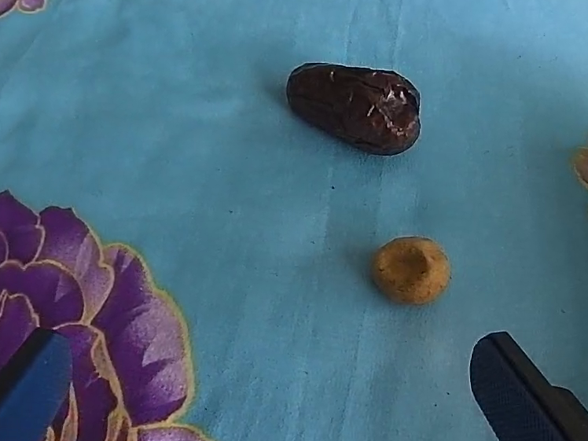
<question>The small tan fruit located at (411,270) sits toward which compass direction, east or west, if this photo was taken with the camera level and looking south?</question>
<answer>West</answer>
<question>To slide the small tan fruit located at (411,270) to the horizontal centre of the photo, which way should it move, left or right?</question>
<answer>Left</answer>
